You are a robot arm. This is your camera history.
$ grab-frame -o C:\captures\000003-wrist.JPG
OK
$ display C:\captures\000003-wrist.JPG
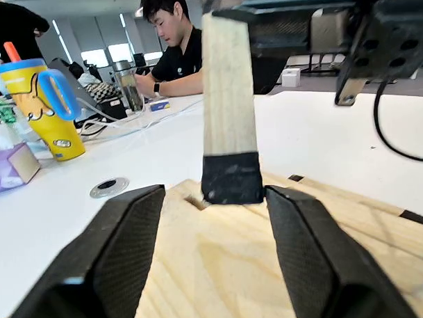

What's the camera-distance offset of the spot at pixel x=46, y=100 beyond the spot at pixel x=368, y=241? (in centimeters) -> Around 29.0 centimeters.
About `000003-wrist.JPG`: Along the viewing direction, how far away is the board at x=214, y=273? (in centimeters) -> Around 14.5 centimeters.
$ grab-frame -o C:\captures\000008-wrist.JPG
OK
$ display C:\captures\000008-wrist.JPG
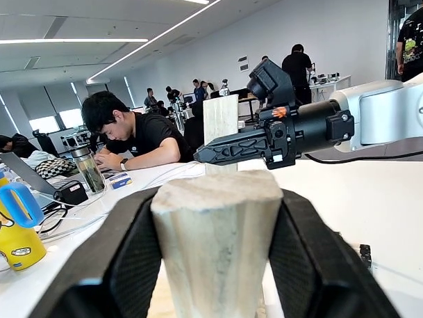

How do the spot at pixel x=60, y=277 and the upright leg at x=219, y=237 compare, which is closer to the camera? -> The spot at pixel x=60, y=277.
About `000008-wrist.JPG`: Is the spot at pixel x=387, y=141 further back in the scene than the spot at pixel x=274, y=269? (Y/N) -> Y.
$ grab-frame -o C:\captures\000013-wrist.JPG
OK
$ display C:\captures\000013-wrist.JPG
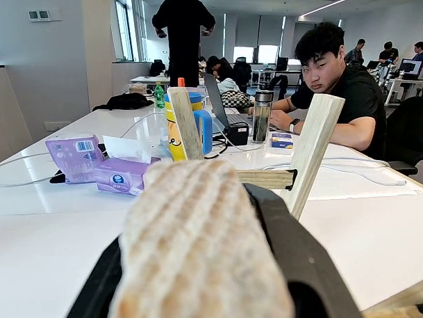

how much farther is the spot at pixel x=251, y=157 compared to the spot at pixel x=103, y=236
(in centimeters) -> Around 30.0 centimeters.
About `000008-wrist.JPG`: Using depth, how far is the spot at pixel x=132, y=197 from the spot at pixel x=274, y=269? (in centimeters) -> Around 5.9 centimeters.
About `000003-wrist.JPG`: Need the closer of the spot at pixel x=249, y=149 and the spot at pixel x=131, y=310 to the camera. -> The spot at pixel x=131, y=310.
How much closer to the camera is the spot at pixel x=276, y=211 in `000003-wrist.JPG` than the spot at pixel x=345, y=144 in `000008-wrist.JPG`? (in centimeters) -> 10.9 centimeters.
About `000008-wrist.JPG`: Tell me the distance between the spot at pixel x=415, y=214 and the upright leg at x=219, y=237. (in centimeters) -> Around 41.5 centimeters.
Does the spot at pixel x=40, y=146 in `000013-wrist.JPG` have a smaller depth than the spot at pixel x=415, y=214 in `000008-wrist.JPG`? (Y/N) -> N.
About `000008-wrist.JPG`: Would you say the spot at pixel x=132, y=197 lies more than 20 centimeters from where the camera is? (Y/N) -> N.
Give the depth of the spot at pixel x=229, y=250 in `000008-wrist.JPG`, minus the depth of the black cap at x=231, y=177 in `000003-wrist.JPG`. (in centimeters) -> -3.7 centimeters.
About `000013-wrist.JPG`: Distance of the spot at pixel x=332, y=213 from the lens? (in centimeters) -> Around 40.9 centimeters.
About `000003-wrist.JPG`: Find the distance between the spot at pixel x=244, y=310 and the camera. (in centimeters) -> Around 11.9 centimeters.
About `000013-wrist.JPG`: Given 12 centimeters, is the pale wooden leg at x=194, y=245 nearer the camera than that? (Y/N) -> Y.
